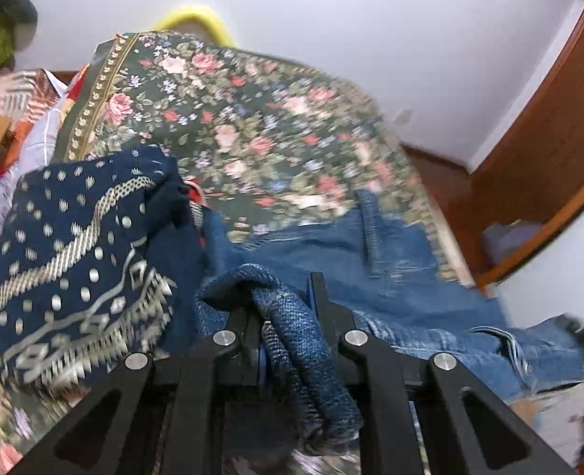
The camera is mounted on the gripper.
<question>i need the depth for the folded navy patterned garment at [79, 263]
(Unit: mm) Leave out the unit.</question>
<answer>172</answer>
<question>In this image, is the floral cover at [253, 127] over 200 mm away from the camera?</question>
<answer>yes</answer>
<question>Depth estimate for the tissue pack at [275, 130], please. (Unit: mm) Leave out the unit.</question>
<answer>not in view</answer>
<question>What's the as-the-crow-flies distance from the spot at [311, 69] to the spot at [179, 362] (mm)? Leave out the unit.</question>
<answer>709</answer>
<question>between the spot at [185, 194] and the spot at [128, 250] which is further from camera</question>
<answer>spot at [185, 194]</answer>
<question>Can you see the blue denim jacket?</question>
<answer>yes</answer>
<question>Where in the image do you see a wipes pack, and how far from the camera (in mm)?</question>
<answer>not visible</answer>
